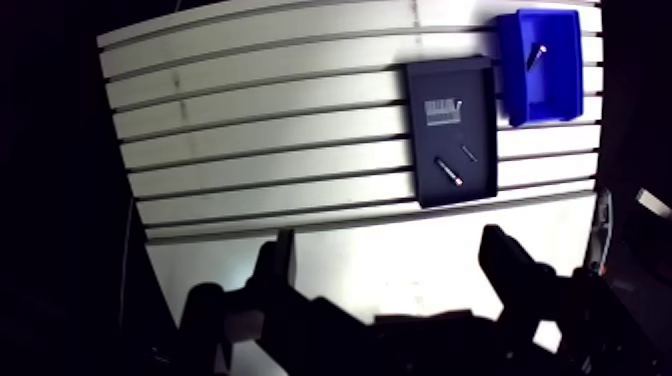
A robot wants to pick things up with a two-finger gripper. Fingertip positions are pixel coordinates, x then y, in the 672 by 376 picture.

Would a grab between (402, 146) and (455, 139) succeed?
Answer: Yes

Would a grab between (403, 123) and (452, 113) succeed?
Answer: Yes

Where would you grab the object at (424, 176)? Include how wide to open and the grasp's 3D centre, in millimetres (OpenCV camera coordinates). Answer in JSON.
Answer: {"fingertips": [[402, 137], [455, 130]], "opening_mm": 79, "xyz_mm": [154, -83, 532]}

